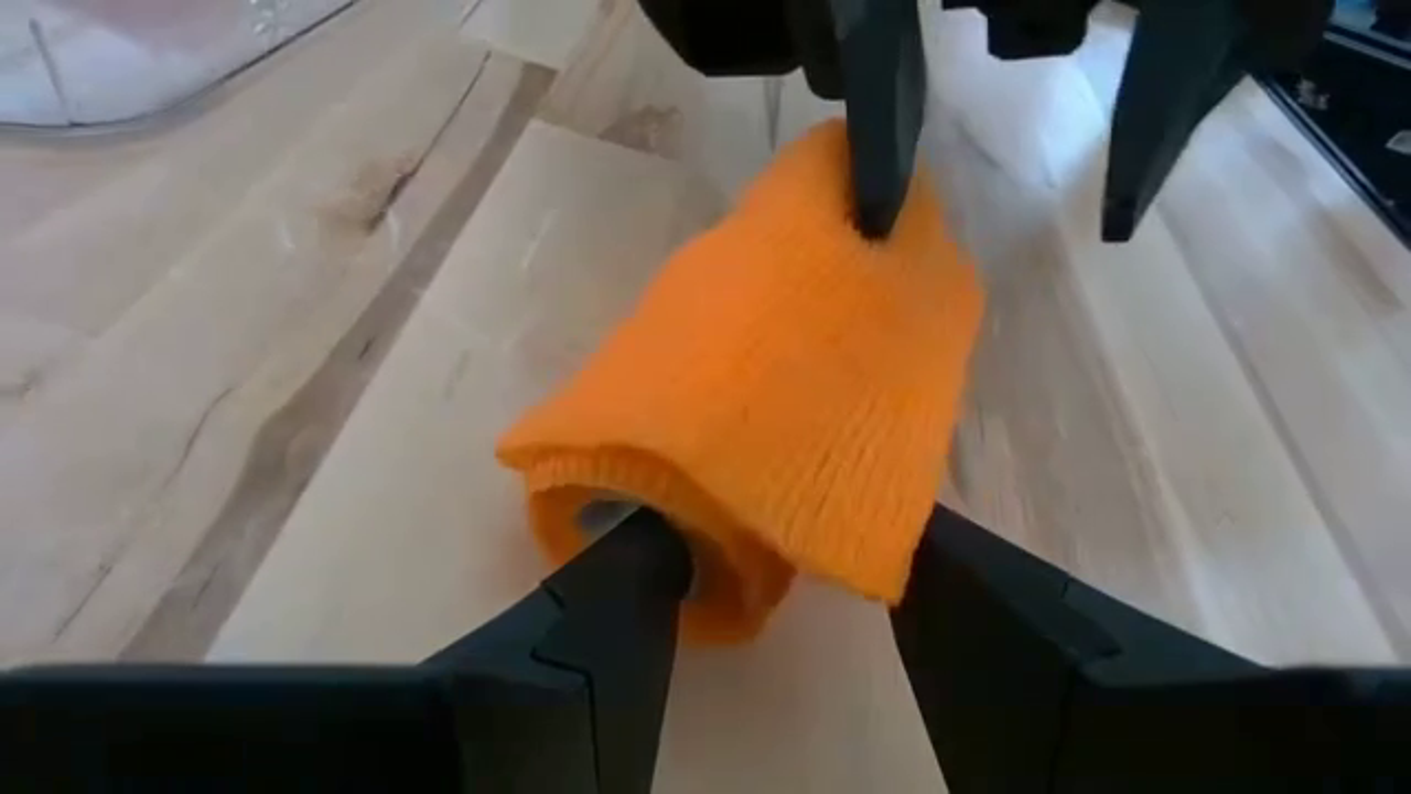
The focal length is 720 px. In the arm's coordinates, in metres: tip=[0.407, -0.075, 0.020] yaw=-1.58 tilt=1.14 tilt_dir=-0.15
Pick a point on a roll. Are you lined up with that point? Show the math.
Roll: at (772, 420)
Where the gripper would land if lowered vertically: (777, 528)
Error right in the image: about -0.010 m
Error up in the image: about -0.002 m
Image right, in the arm's axes = (cos(yaw), sin(yaw)) = (cos(-1.58), sin(-1.58)) = (-0.009, -1.000)
Image up, in the arm's axes = (-sin(yaw), cos(yaw)) = (1.000, -0.009)
Move = error right * image right + error up * image up = -0.010 * (-0.009, -1.000) + (-0.002) * (1.000, -0.009) = (-0.002, 0.010) m
Goal = tip + move = (0.407, -0.075) + (-0.002, 0.010) = (0.405, -0.065) m
Length of the move = sqrt((-0.002)^2 + 0.010^2) = 0.010 m
Lined up (within 0.02 m)? 0.010 < 0.02, so yes
